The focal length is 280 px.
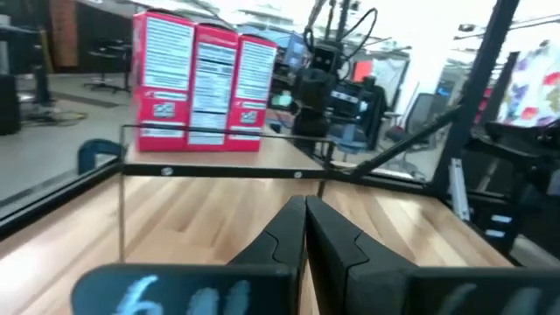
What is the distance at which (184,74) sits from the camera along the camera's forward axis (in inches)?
10.21

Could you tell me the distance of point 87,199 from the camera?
1.437ft

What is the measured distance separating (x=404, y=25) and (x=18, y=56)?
482.4 cm

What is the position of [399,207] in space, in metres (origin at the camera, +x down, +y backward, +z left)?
(0.106, -0.629, -0.261)

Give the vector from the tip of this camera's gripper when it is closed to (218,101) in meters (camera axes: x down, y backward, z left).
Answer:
(-0.077, -0.176, 0.074)

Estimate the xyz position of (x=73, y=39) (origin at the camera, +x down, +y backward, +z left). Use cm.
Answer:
(-180.5, -420.8, 313.8)

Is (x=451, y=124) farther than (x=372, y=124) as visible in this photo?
No

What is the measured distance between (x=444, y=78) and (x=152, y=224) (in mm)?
4306

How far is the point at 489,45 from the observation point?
618mm

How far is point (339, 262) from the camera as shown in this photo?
0.214 ft

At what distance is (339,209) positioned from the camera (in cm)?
56.9

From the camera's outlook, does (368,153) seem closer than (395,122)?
Yes

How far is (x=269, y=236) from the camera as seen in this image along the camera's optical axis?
70 mm

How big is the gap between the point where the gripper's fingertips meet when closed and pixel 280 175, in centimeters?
18.4

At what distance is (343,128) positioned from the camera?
304.8 centimetres

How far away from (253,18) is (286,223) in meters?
4.14

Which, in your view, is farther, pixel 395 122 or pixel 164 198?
pixel 395 122

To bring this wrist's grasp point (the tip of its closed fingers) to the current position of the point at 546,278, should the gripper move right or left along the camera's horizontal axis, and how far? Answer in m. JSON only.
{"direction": "right", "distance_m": 0.023}

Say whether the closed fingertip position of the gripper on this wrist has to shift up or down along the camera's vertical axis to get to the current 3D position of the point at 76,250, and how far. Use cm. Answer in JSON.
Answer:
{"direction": "down", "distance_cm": 8.8}

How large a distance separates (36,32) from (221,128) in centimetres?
470.3

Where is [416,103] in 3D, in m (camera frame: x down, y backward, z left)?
(-0.782, -3.917, -1.871)

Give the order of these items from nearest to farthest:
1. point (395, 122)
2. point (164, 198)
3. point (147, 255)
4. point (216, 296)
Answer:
1. point (216, 296)
2. point (147, 255)
3. point (164, 198)
4. point (395, 122)

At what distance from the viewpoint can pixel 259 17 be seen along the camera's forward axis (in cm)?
372.3

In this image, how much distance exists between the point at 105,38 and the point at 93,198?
4.97 metres

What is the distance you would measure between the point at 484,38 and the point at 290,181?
535 millimetres

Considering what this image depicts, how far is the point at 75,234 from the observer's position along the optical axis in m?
0.35

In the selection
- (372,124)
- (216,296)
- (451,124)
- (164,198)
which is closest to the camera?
(216,296)
